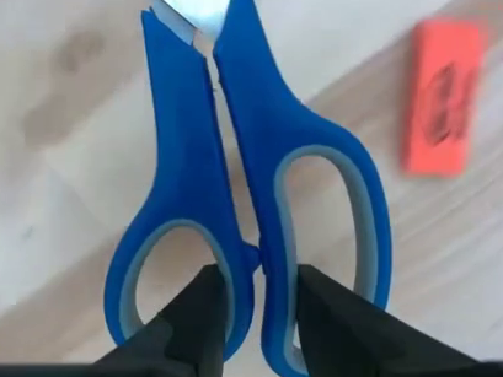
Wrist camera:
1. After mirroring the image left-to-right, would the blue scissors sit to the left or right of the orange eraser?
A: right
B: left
A
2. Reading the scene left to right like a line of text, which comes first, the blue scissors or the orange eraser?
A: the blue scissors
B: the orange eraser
A
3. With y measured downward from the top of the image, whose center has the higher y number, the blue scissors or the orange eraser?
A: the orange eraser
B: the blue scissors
B
